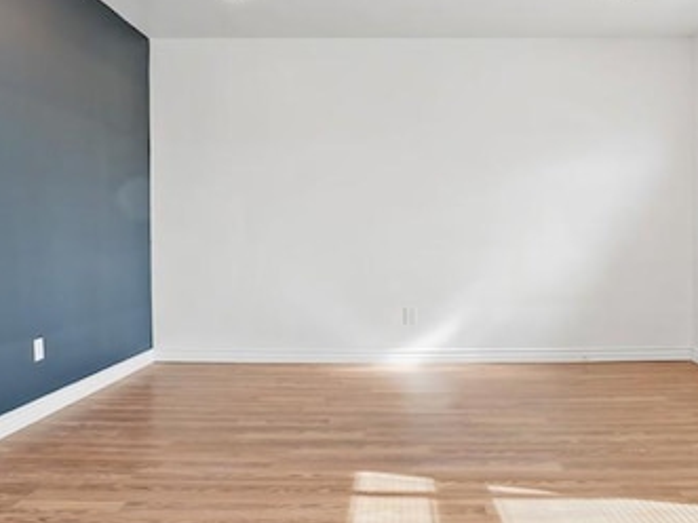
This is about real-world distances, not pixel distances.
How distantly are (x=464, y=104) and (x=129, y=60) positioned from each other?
2694mm

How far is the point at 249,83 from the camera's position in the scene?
483 centimetres

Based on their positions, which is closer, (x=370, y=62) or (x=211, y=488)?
(x=211, y=488)

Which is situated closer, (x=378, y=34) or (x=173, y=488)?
(x=173, y=488)

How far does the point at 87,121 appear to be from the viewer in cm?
399

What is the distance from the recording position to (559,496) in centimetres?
220

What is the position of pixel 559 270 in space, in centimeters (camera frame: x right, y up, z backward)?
(180, -8, -461)

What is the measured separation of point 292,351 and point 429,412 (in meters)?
1.76

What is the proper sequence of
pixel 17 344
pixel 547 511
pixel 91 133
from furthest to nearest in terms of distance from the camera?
1. pixel 91 133
2. pixel 17 344
3. pixel 547 511

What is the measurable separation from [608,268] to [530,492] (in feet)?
9.44

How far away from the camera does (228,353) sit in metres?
4.91

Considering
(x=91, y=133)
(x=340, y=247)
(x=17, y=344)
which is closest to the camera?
(x=17, y=344)

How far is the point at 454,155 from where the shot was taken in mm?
4698

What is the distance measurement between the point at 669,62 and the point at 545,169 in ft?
4.50

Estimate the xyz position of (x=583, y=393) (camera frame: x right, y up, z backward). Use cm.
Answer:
(159, -89, -368)

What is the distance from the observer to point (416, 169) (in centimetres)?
473

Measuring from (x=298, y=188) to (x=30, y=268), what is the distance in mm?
2094

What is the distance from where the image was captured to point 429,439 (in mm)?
2933

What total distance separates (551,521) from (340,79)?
12.4ft

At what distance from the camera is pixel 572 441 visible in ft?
9.21

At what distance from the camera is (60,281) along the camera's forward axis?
12.1 ft

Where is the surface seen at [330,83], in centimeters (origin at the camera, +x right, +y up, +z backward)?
(-13, 150, -477)

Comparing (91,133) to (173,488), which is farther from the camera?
(91,133)
